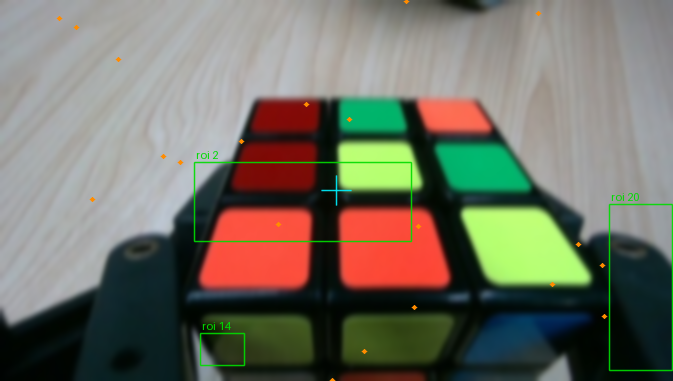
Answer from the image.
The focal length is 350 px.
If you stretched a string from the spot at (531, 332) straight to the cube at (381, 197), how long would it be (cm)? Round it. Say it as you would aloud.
four centimetres
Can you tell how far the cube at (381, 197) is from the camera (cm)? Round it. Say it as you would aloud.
seven centimetres
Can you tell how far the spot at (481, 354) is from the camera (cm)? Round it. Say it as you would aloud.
seven centimetres
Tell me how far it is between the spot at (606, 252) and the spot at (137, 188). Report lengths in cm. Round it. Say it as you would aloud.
fifteen centimetres
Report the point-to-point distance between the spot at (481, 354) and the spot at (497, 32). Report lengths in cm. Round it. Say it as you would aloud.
eighteen centimetres
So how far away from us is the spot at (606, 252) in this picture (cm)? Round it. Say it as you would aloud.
seven centimetres
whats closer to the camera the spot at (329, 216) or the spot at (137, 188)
the spot at (329, 216)
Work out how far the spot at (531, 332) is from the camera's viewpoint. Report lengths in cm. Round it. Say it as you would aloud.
six centimetres
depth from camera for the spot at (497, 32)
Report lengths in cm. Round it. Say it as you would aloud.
nineteen centimetres
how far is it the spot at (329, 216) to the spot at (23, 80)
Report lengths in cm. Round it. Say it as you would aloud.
eighteen centimetres
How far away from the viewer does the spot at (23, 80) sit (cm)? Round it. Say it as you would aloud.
sixteen centimetres
